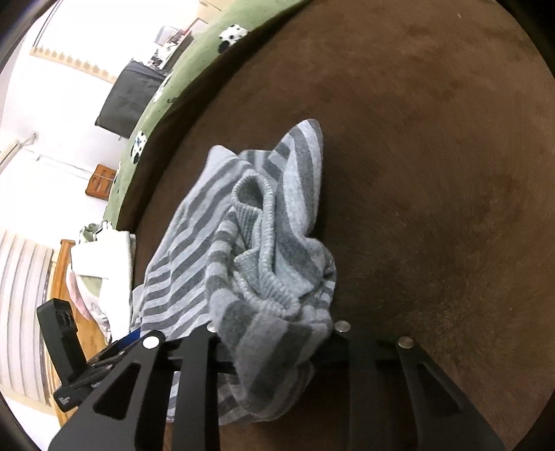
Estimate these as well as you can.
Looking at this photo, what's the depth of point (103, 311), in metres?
Roughly 0.638 metres from the viewpoint.

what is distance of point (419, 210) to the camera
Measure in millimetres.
It's 106 millimetres away.

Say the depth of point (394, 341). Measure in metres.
Approximately 0.065 metres.

